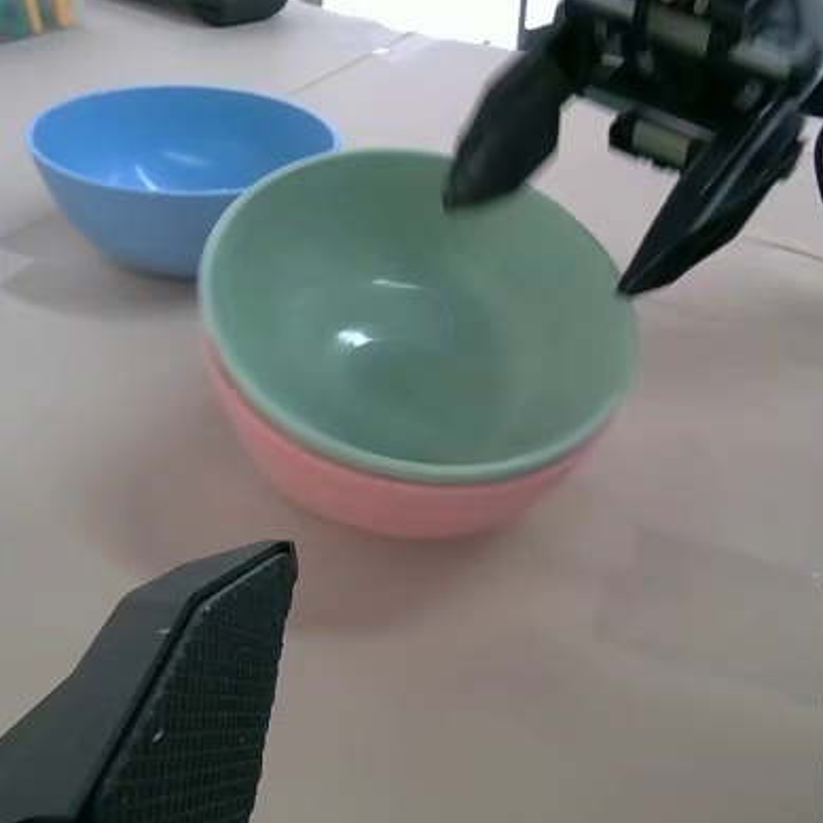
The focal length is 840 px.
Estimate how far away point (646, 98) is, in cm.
26.3
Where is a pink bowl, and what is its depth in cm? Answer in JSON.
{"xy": [373, 502], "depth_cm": 23.3}
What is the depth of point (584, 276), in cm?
27.9
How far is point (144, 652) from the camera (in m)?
0.07
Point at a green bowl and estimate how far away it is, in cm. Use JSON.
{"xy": [426, 343], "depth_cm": 32.4}
